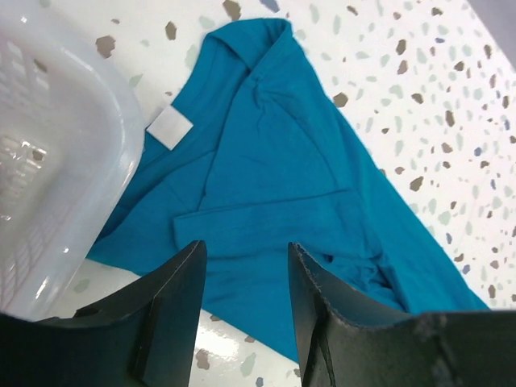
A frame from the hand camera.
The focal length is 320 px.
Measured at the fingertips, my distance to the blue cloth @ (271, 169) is 14 cm.
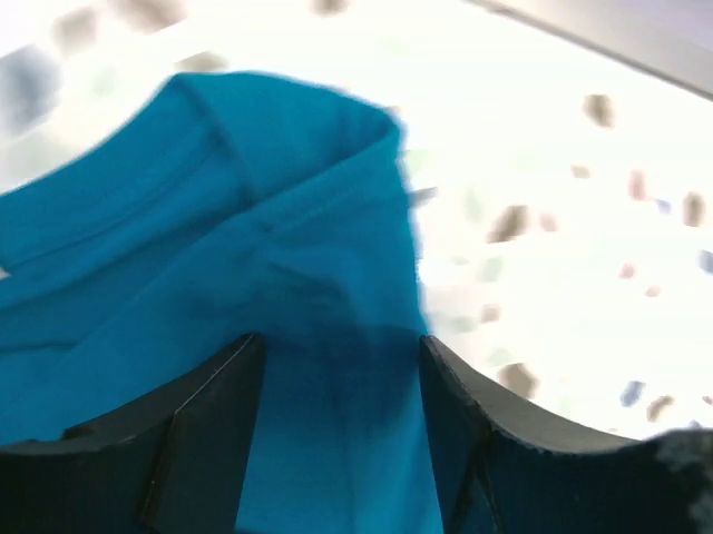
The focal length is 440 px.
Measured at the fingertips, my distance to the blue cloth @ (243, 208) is 5 cm.
